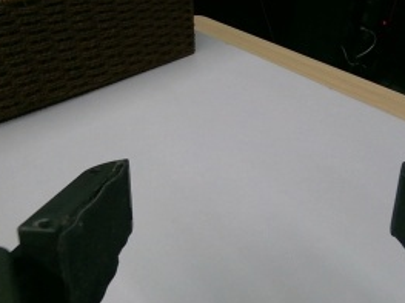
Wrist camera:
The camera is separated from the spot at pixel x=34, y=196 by 31.5 cm.
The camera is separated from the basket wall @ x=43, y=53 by 38.6 cm.
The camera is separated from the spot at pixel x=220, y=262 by 25.3 cm.
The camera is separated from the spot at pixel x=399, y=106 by 42.2 cm.
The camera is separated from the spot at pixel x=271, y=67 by 48.0 cm.
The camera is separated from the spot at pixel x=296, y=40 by 175.3 cm.
